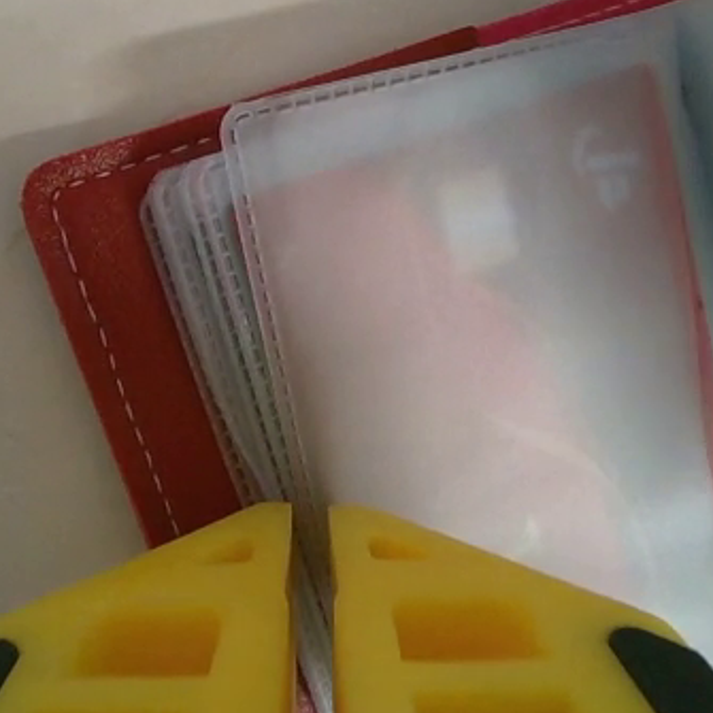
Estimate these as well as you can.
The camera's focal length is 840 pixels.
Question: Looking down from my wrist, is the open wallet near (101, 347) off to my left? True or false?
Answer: True.

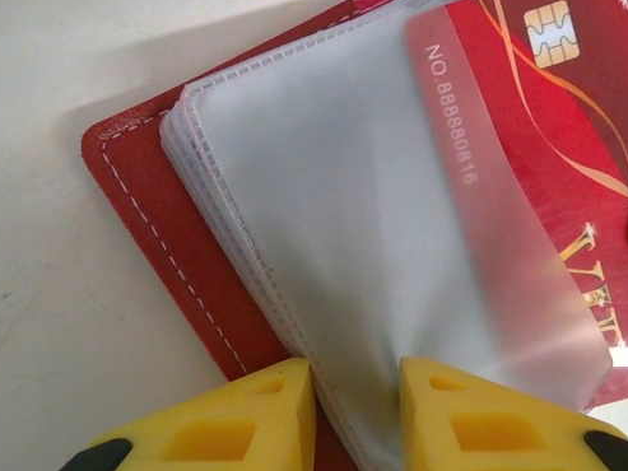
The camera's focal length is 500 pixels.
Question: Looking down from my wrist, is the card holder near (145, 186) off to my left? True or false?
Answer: True.

